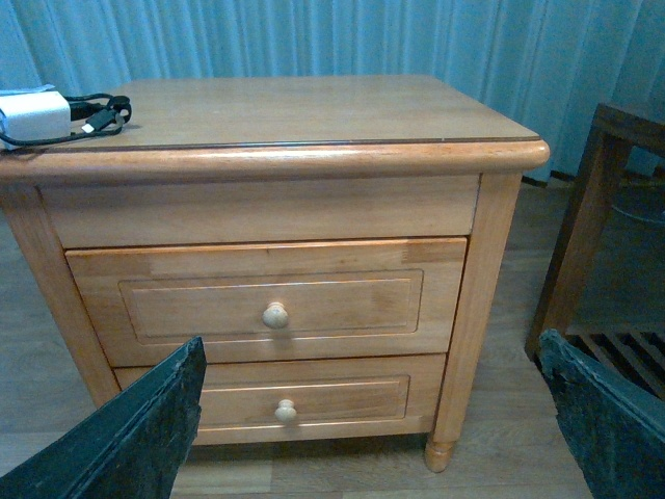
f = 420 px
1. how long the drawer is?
about 0.37 meters
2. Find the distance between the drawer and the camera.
about 0.41 meters
